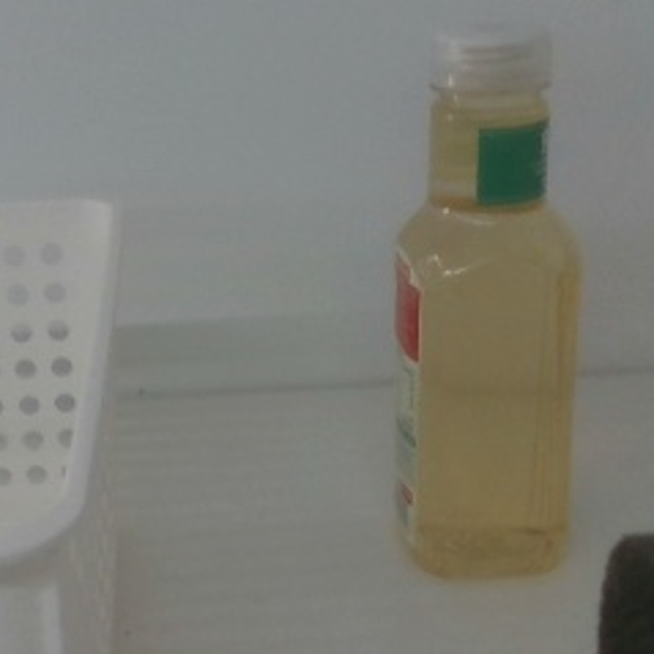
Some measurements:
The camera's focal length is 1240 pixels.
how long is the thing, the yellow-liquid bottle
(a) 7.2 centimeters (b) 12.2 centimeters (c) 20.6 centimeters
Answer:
c
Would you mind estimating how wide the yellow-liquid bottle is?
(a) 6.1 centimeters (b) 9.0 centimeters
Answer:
a
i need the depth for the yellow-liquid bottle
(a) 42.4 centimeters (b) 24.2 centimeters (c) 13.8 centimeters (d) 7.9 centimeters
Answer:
a
